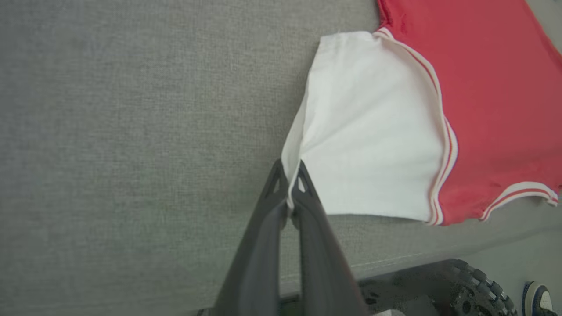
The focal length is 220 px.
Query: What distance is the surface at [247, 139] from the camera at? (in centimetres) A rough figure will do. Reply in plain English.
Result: In this image, the depth of the surface at [247, 139] is roughly 14 centimetres.
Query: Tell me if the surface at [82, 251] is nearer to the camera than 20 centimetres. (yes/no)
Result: Yes.
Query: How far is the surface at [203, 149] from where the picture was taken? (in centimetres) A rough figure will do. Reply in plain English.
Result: The surface at [203, 149] is at a depth of 13 centimetres.
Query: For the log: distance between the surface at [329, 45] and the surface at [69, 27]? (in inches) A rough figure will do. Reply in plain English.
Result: In the real scene, the surface at [329, 45] and the surface at [69, 27] are separated by 7 inches, point to point.
